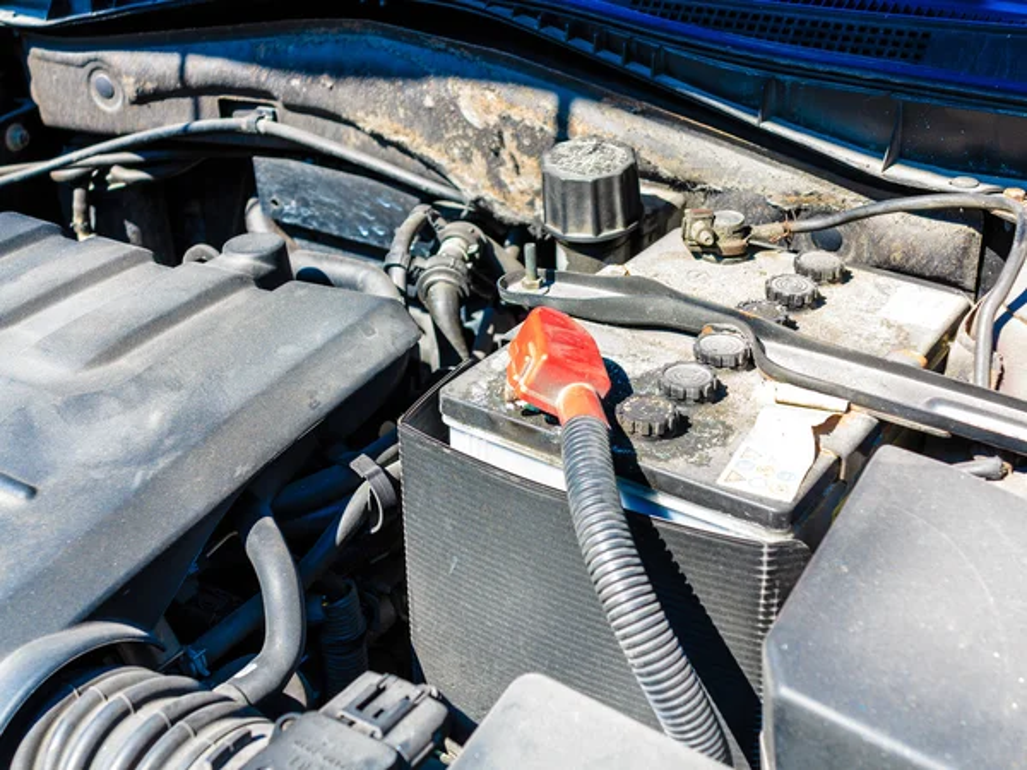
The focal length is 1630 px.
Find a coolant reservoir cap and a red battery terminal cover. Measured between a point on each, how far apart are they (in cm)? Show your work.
Coolant reservoir cap: at (591, 190), depth ~ 90.7 cm
Red battery terminal cover: at (558, 367), depth ~ 73.3 cm
Gap across the image ~ 10.3 cm
Depth gap = 90.7 - 73.3 = 17.4 cm
Distance = sqrt(gap across the image**2 + depth gap**2) = sqrt(10.3**2 + 17.4**2) = 20.2 cm
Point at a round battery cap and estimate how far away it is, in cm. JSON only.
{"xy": [647, 416], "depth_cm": 73.9}
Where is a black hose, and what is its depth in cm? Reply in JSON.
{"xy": [632, 591], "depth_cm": 65.1}
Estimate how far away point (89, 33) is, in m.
1.226
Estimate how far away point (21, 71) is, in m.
1.319
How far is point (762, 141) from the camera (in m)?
0.971
